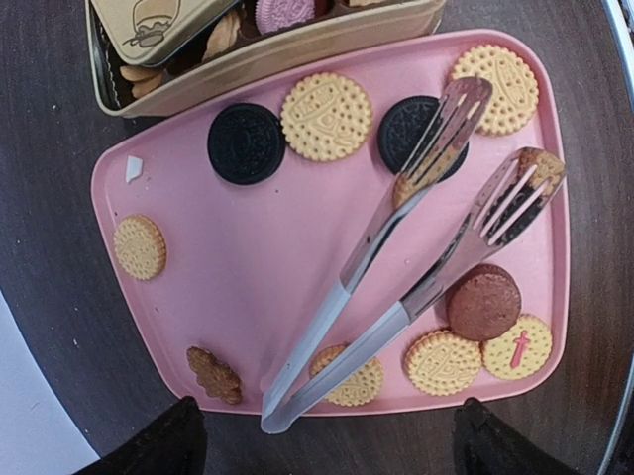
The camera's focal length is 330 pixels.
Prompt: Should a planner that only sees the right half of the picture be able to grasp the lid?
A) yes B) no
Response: B

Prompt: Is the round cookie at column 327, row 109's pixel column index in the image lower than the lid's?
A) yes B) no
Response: B

